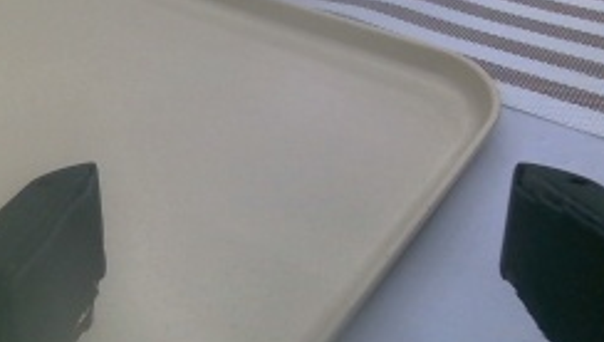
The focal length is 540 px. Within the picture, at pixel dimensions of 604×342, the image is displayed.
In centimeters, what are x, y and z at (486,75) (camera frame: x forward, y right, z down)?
(20.5, 6.8, -3.6)

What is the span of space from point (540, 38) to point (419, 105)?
0.254ft

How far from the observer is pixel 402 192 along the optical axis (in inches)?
7.05

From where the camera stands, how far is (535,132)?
20.3cm

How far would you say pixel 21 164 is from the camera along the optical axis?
197 mm

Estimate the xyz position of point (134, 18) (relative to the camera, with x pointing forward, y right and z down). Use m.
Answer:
(0.272, -0.087, -0.079)

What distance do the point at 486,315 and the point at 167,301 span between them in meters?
0.088

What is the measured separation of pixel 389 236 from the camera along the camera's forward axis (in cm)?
16.5

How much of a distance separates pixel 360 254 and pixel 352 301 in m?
0.023

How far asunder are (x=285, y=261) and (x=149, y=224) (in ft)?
0.155

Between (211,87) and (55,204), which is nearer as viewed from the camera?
(55,204)

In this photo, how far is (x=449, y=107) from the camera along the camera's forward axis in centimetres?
20.9

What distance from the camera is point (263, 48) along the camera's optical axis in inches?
9.69

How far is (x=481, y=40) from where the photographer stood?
0.247 metres

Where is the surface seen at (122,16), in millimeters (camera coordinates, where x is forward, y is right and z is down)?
(276, -95, -82)

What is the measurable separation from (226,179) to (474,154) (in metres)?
0.088

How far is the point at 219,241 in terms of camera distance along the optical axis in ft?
0.549

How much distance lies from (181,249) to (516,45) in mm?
171

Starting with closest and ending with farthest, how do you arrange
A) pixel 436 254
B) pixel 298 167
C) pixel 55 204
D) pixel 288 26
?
pixel 55 204 < pixel 436 254 < pixel 298 167 < pixel 288 26

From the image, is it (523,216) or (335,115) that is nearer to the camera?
(523,216)

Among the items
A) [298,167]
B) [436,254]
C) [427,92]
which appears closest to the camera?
[436,254]

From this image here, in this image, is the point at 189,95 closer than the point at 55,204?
No

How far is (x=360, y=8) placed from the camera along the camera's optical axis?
0.896 ft
